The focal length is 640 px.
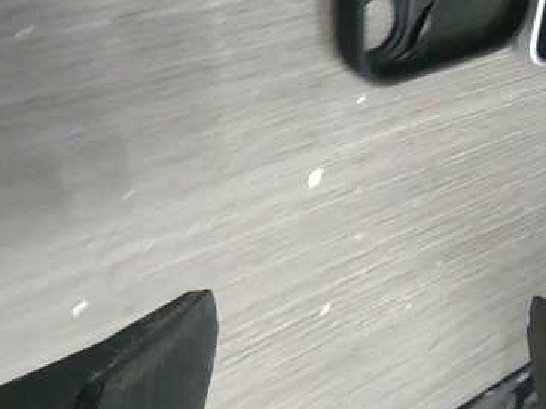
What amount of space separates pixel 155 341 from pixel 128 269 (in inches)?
3.18

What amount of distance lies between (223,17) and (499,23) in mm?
101

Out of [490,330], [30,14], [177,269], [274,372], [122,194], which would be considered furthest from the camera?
[490,330]

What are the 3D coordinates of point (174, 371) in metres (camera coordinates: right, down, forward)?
(-0.018, 0.031, 0.123)

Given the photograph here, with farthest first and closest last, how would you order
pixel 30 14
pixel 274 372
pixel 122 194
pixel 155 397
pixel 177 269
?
pixel 274 372 → pixel 177 269 → pixel 122 194 → pixel 30 14 → pixel 155 397

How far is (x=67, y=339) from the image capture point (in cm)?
19.3

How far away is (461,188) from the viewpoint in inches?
10.14

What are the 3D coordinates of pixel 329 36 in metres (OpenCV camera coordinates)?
(0.017, -0.049, 0.188)

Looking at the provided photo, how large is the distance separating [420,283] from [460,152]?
6.4cm

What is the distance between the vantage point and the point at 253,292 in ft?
0.735

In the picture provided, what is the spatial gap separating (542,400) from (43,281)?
0.130 metres

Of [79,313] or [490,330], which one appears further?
[490,330]

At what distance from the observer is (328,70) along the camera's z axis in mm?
194

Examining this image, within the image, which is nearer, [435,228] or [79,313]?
[79,313]

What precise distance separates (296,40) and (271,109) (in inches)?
0.82

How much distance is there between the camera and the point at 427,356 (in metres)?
0.311

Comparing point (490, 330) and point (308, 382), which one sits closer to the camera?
point (308, 382)

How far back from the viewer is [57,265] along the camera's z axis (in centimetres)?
18.0

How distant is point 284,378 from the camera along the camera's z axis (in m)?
0.258

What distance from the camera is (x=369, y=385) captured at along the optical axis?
0.295 meters

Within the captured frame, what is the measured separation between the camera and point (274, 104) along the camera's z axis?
7.51 inches

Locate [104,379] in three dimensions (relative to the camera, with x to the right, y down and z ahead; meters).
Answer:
(-0.024, 0.025, 0.096)

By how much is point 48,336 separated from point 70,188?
0.047 metres
